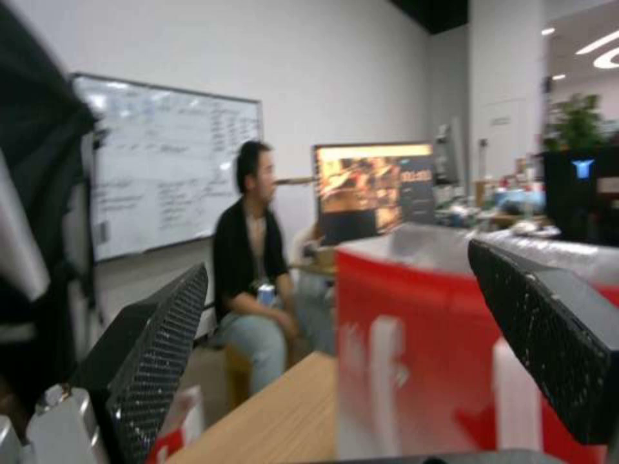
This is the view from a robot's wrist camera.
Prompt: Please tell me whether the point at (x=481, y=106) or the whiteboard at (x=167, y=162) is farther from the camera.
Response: The point at (x=481, y=106) is the more distant one.

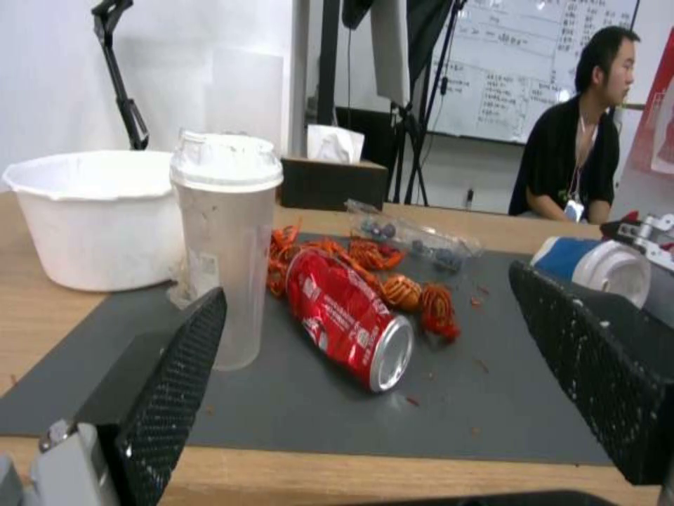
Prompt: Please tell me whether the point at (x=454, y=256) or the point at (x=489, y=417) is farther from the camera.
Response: The point at (x=454, y=256) is the more distant one.

